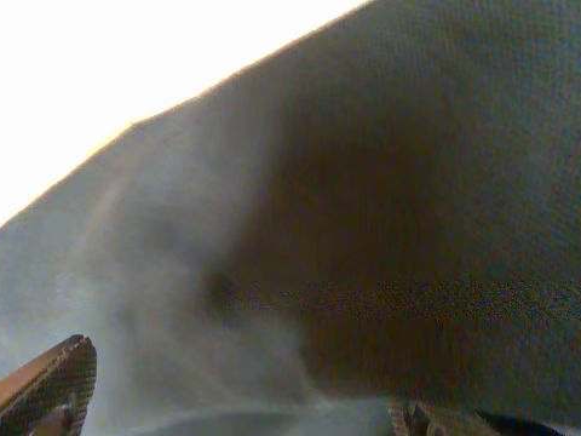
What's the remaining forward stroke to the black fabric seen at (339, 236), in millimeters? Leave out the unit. 18
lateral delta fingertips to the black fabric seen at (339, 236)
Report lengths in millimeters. right by 26
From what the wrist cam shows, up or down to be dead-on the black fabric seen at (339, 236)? up
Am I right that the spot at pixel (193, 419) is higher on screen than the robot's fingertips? no
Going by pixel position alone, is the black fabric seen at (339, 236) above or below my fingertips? above
